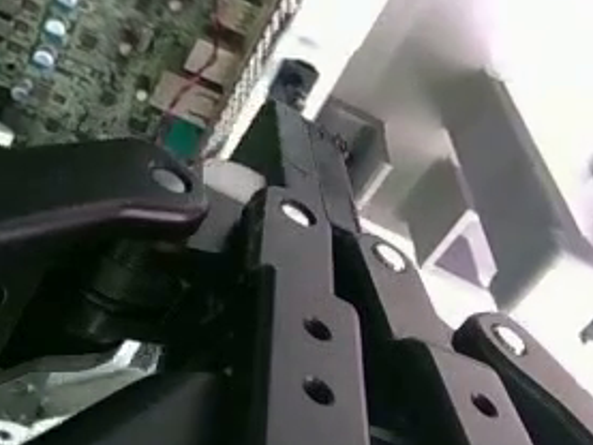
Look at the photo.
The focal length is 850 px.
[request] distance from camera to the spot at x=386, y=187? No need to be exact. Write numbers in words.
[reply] Four hundred seven millimetres.
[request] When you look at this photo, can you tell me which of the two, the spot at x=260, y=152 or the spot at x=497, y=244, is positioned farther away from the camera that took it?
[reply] The spot at x=497, y=244.
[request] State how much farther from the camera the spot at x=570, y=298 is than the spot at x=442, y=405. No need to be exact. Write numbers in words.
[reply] One hundred seventy millimetres.
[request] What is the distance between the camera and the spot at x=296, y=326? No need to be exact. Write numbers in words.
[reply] Ninety-five millimetres.
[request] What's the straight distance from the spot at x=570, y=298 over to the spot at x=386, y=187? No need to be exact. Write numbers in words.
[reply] One hundred fifty-two millimetres.
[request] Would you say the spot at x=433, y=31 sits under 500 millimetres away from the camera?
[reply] Yes.
